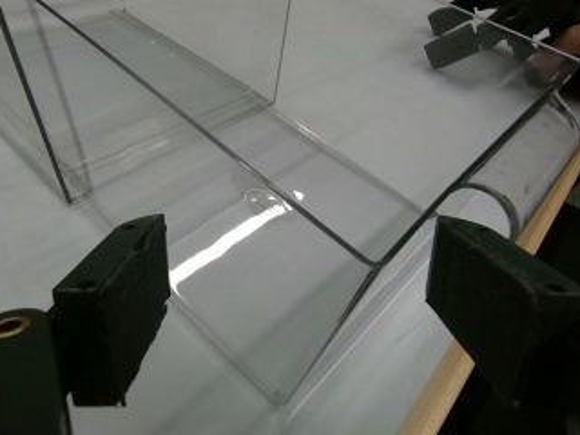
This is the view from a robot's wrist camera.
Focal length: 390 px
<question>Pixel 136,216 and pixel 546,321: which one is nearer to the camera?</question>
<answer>pixel 546,321</answer>
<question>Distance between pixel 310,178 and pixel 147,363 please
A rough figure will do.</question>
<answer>approximately 14 centimeters</answer>
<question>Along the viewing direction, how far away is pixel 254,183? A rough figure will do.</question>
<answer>approximately 23 centimeters</answer>
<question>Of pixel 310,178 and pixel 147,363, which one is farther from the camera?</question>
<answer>pixel 310,178</answer>
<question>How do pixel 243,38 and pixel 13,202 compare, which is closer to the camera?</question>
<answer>pixel 13,202</answer>
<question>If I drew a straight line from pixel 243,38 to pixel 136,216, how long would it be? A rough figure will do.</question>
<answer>approximately 15 centimeters</answer>
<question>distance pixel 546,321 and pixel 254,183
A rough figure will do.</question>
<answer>approximately 17 centimeters</answer>
